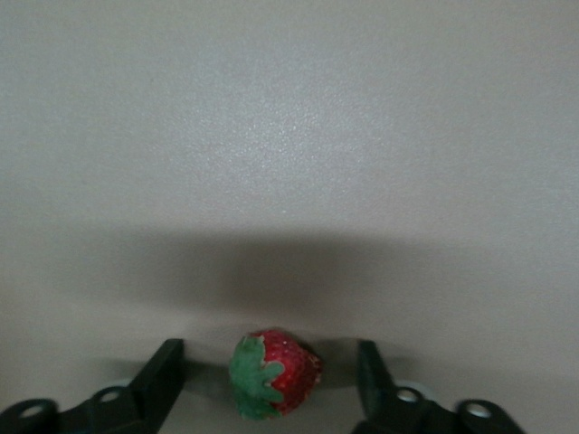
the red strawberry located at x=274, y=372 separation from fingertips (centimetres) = 3.6
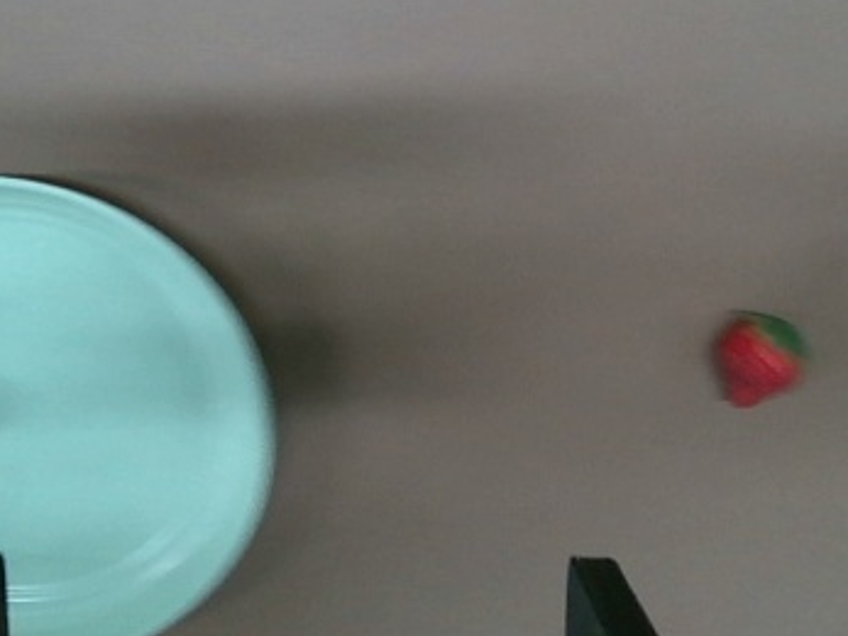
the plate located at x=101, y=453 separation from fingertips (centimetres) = 22.5
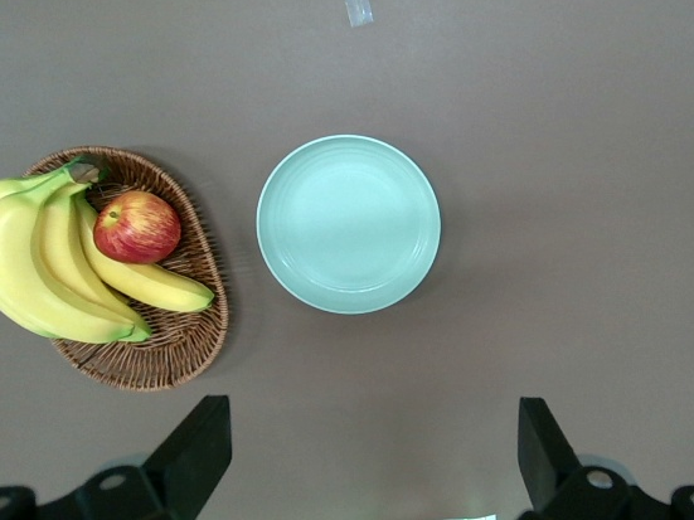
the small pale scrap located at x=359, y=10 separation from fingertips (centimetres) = 44.1
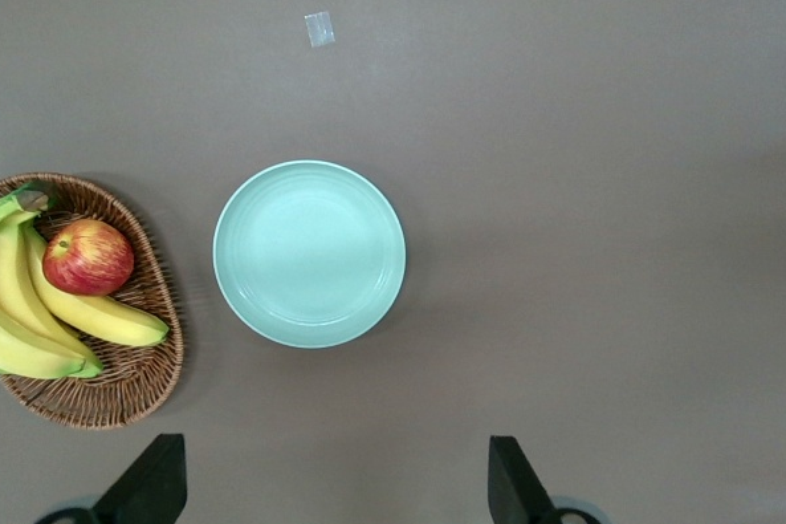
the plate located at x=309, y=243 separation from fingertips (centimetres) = 39.2
